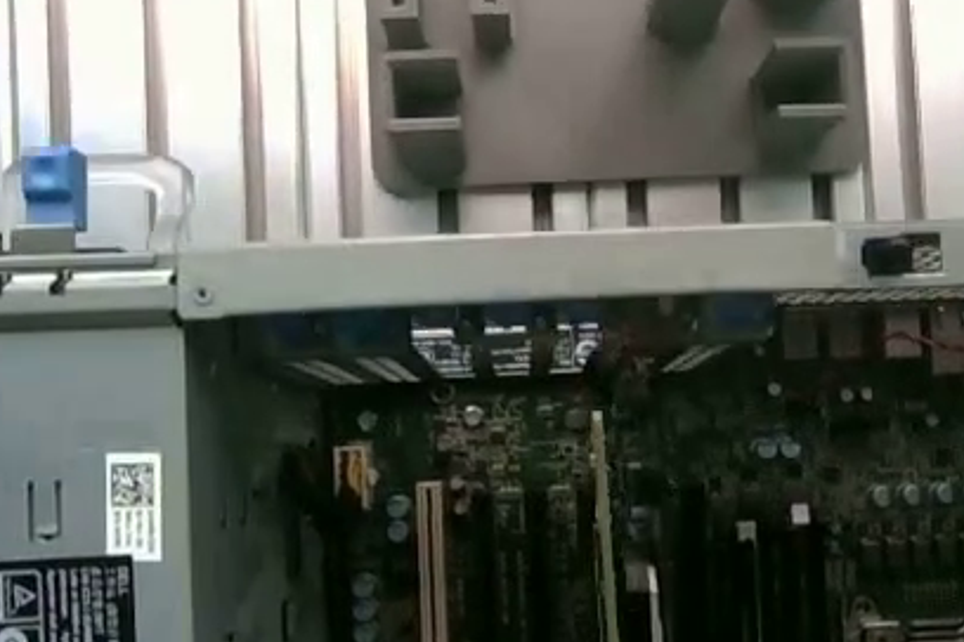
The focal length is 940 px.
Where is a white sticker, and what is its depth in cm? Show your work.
Location: (135, 480)
Edge pixels: (134, 454), (134, 558)
Span in the image = 558 − 454 = 104 px
True span ≈ 2.5 cm
Depth = focal length × true span / span in the image = 940 × 2.5 / 104 = 22.6 cm
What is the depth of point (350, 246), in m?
0.219
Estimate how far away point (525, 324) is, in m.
0.253
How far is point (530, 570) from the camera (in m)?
0.367
